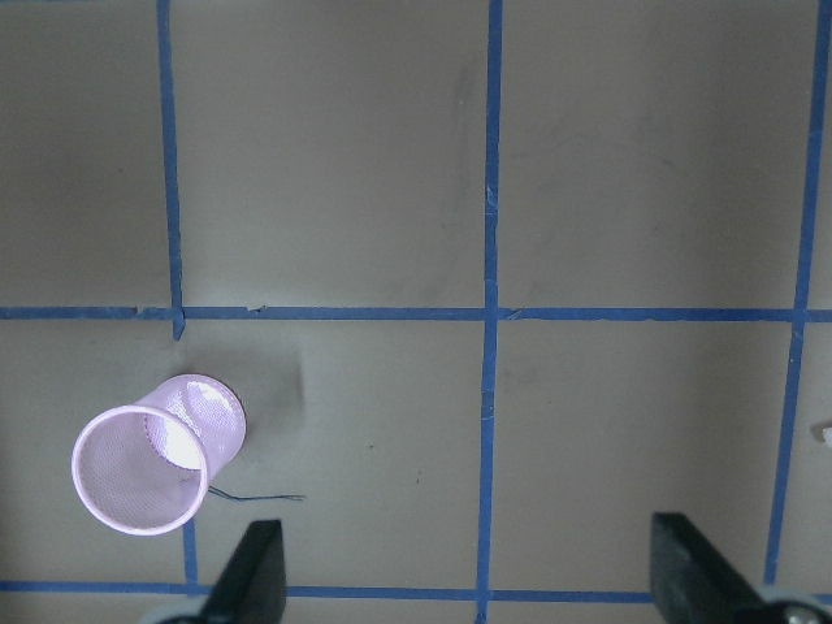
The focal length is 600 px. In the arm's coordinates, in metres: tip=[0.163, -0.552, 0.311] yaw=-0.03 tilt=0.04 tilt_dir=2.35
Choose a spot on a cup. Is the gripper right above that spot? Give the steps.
Cup: at (156, 450)
Spot straight below the gripper: (445, 350)
Gap right in the image ≈ -0.236 m
Gap up in the image ≈ -0.077 m
Image right, in the arm's axes = (cos(yaw), sin(yaw)) = (cos(-0.03), sin(-0.03)) = (1.000, -0.030)
Image up, in the arm's axes = (-sin(yaw), cos(yaw)) = (0.030, 1.000)
Move = gap right * image right + gap up * image up = -0.236 * (1.000, -0.030) + (-0.077) * (0.030, 1.000) = (-0.238, -0.070) m
Target = tip + move = (0.163, -0.552) + (-0.238, -0.070) = (-0.075, -0.622) m
Distance to move = sqrt((-0.238)^2 + (-0.070)^2) = 0.248 m
Lined up (within 0.02 m)? 0.248 >= 0.02, so no
